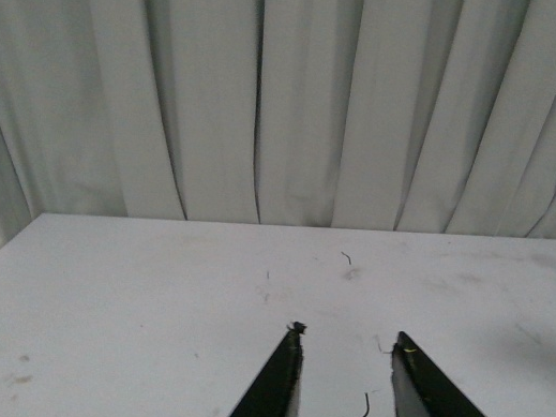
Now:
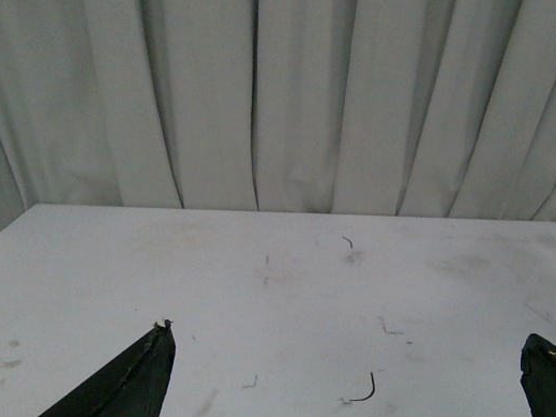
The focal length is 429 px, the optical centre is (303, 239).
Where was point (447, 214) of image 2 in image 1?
[444, 230]
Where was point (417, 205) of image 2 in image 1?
[414, 221]
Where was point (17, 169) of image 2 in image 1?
[24, 180]
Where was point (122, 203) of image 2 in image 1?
[127, 213]
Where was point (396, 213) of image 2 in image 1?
[395, 229]
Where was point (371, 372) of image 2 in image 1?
[366, 393]
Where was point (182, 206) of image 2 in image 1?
[185, 218]
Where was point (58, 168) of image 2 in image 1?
[64, 179]
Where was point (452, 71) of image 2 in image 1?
[452, 95]
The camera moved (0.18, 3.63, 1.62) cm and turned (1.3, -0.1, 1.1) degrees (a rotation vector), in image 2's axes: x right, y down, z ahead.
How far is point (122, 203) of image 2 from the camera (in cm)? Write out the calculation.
Same point in image 1: (127, 213)
Lens distortion: small
Corrected for the turn = (127, 213) rotated by (-1.3, 0.1, -1.1) degrees = (128, 226)
Shift in y = 226 - 203 = 23 px
Pixels from centre = 226 - 239 = -13 px
Depth = (focal length * move down - pixels from centre * move ahead) / shift = (429 * 3.63 - (-13) * 1.62) / 23 = (1557.27 - (-21.06)) / 23 = 1578.33 / 23 = 68.6 cm
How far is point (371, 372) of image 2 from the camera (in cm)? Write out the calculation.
Same point in image 1: (366, 393)
Lens distortion: small
Corrected for the turn = (366, 393) rotated by (-1.3, 0.1, -1.1) degrees = (370, 403)
Shift in y = 403 - 372 = 31 px
Pixels from centre = 403 - 239 = 164 px
Depth = (focal length * move down - pixels from centre * move ahead) / shift = (429 * 3.63 - 164 * 1.62) / 31 = (1557.27 - 265.68) / 31 = 1291.59 / 31 = 41.7 cm
